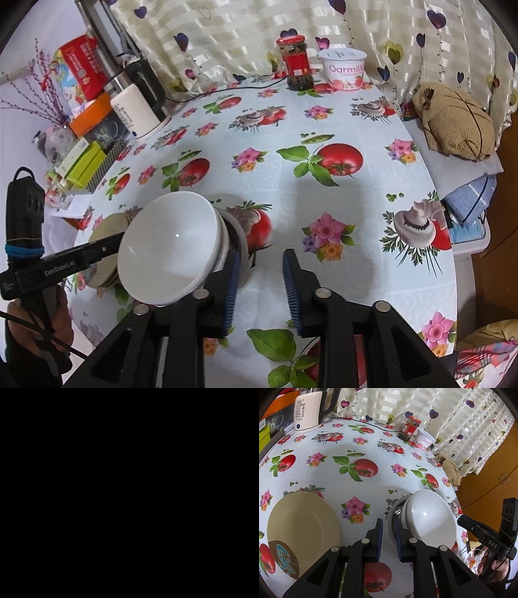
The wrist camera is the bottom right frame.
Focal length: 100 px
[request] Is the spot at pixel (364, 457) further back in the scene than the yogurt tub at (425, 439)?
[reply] No
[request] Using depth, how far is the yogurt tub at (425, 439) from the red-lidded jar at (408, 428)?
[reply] I get 10.6 centimetres.
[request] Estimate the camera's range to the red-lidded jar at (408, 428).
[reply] Somewhere near 37.8 centimetres.
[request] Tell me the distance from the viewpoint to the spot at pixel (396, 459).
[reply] Somewhere near 32.0 centimetres.
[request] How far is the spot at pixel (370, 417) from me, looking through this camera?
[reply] Around 41.4 centimetres.
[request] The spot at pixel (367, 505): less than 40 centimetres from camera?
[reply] Yes
